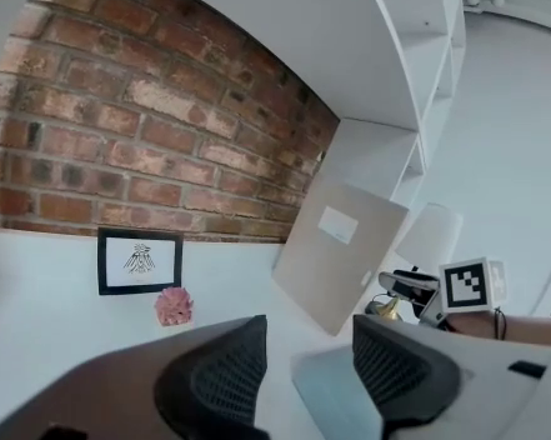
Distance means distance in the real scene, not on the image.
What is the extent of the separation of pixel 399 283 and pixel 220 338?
0.282 meters

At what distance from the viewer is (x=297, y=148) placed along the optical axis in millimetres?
552

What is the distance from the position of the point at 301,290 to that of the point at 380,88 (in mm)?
477

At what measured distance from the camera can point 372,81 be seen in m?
0.268

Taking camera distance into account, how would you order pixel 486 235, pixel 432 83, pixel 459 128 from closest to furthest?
pixel 432 83 < pixel 486 235 < pixel 459 128

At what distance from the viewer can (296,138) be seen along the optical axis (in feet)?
1.748

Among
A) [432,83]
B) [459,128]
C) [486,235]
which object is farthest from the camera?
[459,128]

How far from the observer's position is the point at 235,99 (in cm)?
38.5

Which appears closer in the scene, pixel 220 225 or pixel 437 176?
pixel 220 225

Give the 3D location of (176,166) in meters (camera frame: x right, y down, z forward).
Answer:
(-0.210, -0.111, 0.381)

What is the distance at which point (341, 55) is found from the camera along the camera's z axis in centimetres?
24.2

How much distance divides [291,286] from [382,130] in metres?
0.467

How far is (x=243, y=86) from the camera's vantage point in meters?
0.380

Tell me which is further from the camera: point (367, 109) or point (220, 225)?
point (220, 225)

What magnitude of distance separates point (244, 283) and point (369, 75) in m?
0.520

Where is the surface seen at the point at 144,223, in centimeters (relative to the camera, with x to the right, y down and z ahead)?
(-28.8, 0.6, 38.5)

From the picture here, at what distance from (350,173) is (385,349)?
1.510 feet

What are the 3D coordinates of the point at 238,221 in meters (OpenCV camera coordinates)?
(-0.107, 0.005, 0.540)

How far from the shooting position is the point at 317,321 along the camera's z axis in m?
0.398

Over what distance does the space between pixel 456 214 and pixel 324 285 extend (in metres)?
0.386

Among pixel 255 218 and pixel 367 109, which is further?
pixel 255 218

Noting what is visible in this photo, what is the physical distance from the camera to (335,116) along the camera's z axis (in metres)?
0.583

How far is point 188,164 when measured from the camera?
393mm
